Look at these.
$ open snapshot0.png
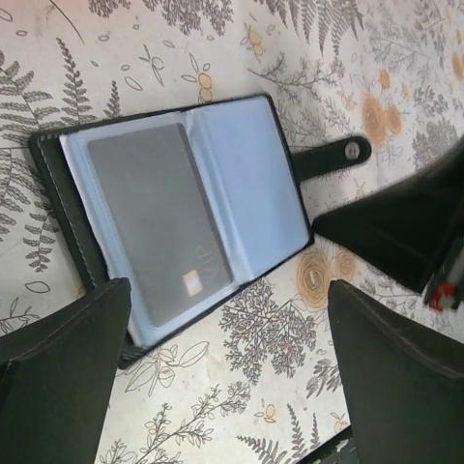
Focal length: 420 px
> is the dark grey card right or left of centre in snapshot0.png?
left
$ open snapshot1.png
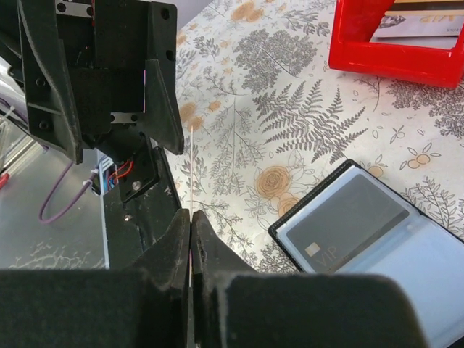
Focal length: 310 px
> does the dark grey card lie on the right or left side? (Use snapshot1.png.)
right
